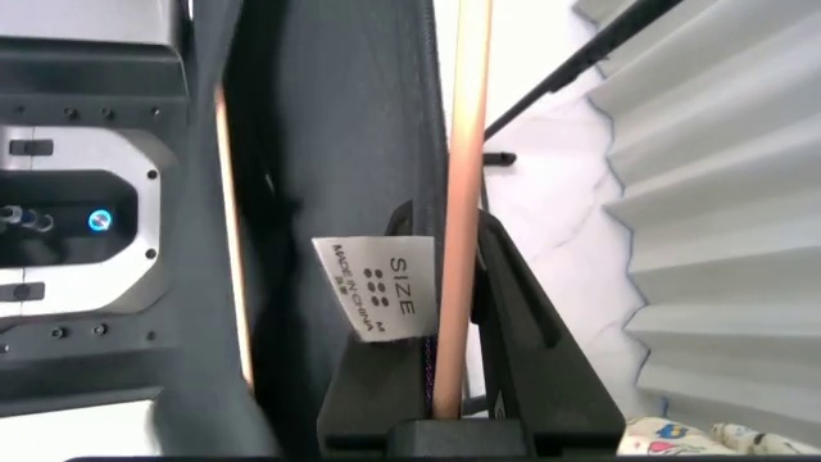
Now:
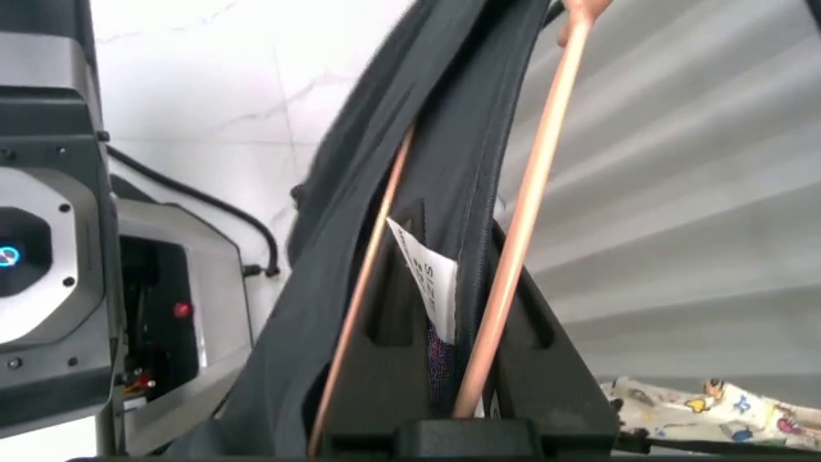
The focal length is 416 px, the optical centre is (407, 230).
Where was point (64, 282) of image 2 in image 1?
[147, 254]
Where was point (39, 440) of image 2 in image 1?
[112, 416]
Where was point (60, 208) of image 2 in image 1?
[148, 174]
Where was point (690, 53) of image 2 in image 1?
out of view
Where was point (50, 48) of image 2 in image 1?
[148, 0]
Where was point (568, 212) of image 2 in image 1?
[706, 205]
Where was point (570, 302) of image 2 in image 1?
[691, 309]
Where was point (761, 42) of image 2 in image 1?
out of view
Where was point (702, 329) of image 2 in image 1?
out of view
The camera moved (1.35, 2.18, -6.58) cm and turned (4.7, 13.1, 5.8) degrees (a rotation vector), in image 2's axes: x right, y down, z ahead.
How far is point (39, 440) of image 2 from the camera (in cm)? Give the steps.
In image 1: (112, 416)
Lens distortion: too large to triangulate
Depth by eye ≈ 27.0 cm
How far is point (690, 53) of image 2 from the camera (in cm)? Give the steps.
In image 1: out of view, so can't triangulate
Depth by eye ≈ 101.8 cm
